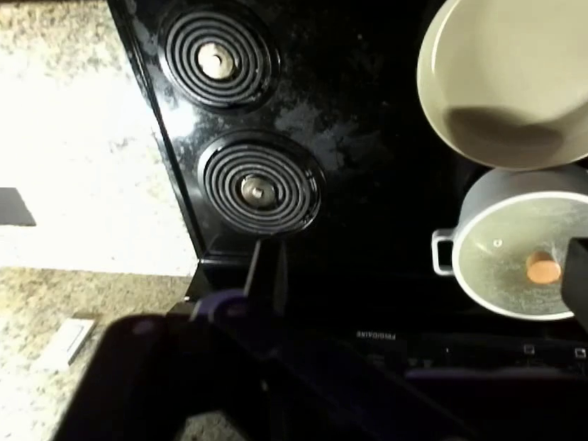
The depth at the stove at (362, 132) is 79.2 cm.
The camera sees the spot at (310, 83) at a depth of 76.0 cm.
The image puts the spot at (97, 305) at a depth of 113.2 cm.
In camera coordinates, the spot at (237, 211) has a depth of 94.1 cm.
